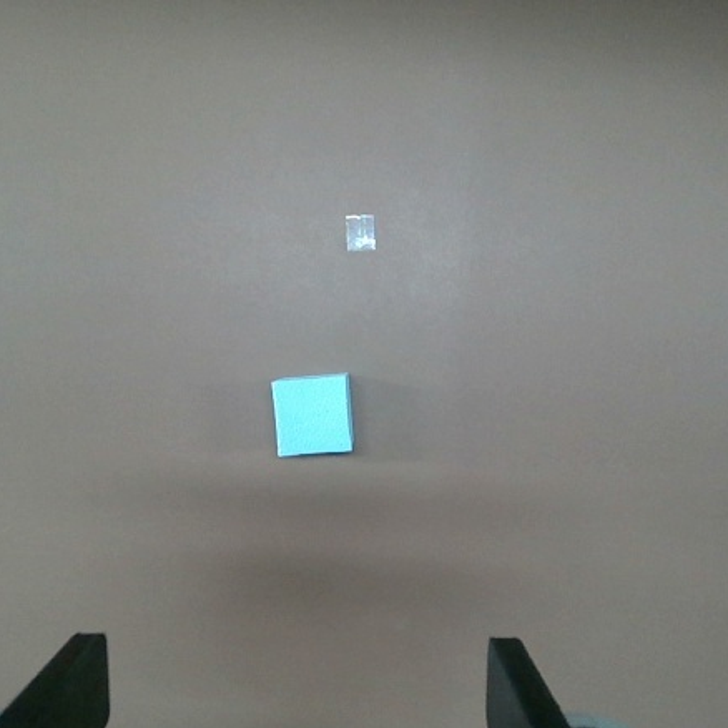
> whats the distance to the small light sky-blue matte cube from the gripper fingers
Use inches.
14 inches
